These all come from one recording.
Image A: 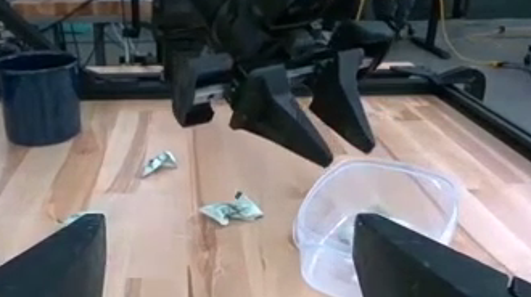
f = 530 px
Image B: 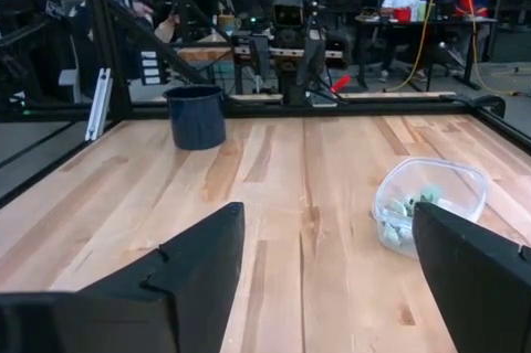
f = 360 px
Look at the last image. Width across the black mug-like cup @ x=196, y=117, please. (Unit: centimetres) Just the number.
8.5
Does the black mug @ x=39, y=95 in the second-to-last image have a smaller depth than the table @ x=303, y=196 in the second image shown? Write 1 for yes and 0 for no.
0
